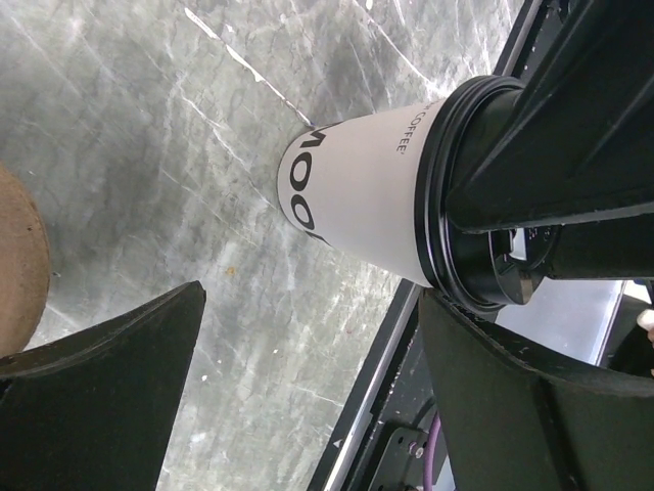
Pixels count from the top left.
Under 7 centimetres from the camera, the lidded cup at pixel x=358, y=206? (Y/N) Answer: N
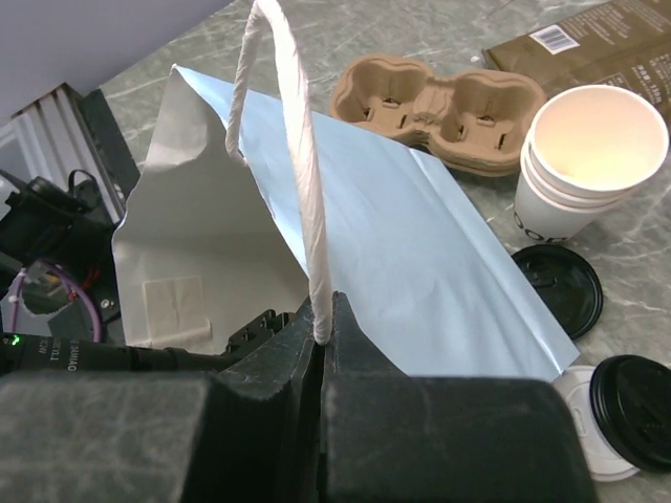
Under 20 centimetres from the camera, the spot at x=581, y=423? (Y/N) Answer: N
